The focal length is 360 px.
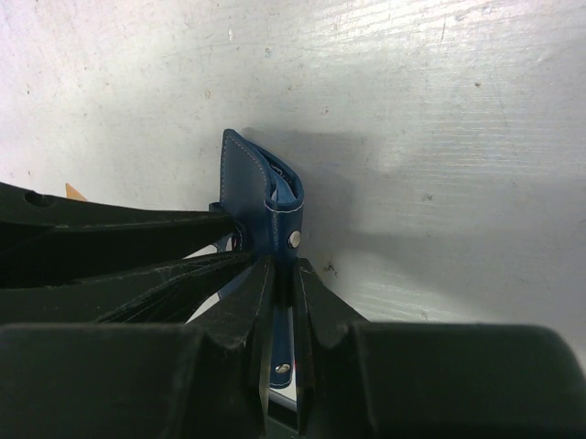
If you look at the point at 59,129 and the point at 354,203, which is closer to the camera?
the point at 354,203

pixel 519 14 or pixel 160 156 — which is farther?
pixel 160 156

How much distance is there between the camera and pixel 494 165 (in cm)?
11.7

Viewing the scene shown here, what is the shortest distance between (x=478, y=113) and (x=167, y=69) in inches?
6.03

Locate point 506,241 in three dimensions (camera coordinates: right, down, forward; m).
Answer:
(0.074, 0.008, 0.123)

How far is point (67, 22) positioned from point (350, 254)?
0.229m

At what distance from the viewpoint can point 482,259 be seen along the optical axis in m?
0.130

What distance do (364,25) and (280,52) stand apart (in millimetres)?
38

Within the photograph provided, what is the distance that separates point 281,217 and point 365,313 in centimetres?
7.7

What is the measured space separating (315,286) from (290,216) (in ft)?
0.090

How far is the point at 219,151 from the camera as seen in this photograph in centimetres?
18.9

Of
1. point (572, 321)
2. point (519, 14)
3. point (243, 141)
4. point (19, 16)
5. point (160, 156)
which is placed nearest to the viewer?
point (519, 14)

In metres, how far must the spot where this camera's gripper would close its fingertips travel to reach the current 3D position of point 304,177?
0.041

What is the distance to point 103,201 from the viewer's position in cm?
28.7

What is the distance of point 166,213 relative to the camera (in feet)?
0.508

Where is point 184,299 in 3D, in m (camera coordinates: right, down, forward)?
(-0.043, 0.032, 0.144)

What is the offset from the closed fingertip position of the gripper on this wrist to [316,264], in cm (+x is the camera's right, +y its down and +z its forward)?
(1.5, 0.4, 2.9)

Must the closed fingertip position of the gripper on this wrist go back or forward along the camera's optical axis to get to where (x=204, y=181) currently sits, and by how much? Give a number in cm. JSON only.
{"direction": "forward", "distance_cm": 5.6}

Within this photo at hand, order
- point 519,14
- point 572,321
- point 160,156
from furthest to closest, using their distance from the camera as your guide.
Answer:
point 160,156
point 572,321
point 519,14

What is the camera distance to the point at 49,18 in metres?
0.237

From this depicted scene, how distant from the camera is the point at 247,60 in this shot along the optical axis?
0.158 m

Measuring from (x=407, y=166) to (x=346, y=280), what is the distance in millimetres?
63

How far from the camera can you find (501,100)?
10.9 cm

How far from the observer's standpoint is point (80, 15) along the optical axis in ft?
0.708

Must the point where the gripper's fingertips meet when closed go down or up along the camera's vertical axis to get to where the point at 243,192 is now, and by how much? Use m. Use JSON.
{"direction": "up", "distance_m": 0.030}

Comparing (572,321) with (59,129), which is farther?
(59,129)

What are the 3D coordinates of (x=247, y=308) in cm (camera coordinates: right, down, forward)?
(-1.1, 2.2, 8.8)
